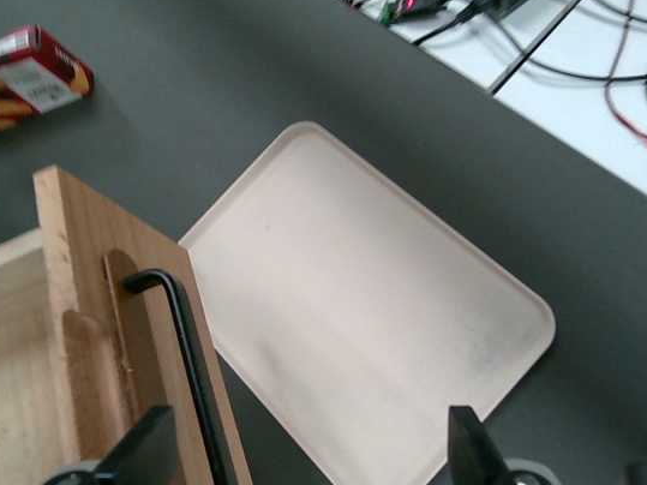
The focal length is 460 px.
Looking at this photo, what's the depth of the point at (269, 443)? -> 47.2 cm
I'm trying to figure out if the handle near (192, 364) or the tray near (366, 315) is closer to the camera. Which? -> The handle
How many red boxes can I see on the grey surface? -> There is one red box.
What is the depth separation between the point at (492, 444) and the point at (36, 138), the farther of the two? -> 56.4 cm
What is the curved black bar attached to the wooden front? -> A drawer handle
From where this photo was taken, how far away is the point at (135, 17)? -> 69.2 cm
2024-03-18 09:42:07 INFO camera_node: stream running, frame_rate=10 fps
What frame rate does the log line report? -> 10 fps
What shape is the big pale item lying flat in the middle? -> It is a rectangle with rounded corners.
